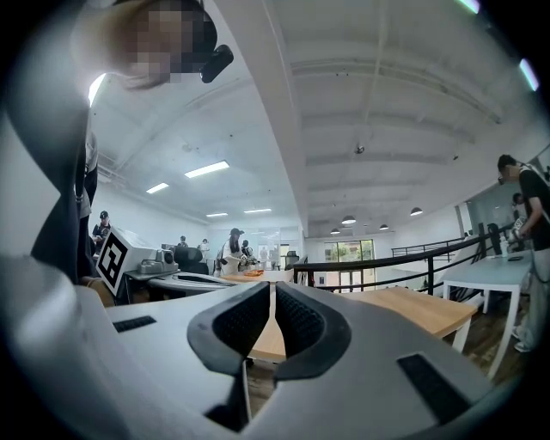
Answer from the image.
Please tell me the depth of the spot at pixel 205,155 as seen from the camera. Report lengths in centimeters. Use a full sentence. In this image, the depth of the spot at pixel 205,155 is roughly 303.5 centimeters.
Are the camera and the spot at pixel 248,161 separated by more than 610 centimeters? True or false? False.
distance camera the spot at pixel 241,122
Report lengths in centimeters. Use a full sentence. In camera coordinates, the spot at pixel 241,122 has a depth of 229.2 centimeters.
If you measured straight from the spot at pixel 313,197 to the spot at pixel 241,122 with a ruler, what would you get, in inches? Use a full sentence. Taking depth into account, the spot at pixel 313,197 and the spot at pixel 241,122 are 146.4 inches apart.
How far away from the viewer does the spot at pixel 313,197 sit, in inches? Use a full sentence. From the lens, the spot at pixel 313,197 is about 197.3 inches away.
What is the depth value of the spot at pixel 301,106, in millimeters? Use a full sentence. The camera sees the spot at pixel 301,106 at a depth of 1950 millimeters.
